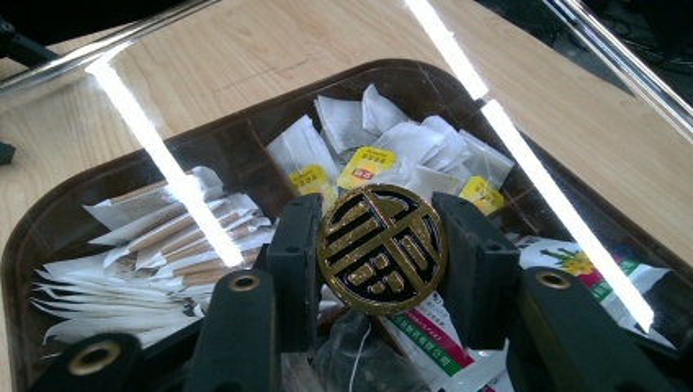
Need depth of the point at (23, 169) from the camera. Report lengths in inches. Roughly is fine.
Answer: 10 in
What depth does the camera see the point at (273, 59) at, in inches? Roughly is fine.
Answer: 13 in
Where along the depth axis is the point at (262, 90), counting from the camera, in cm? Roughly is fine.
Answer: 31 cm
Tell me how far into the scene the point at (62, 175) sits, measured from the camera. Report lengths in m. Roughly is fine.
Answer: 0.26 m
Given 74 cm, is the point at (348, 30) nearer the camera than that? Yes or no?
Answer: yes
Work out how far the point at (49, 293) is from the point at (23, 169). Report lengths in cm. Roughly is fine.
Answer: 16 cm
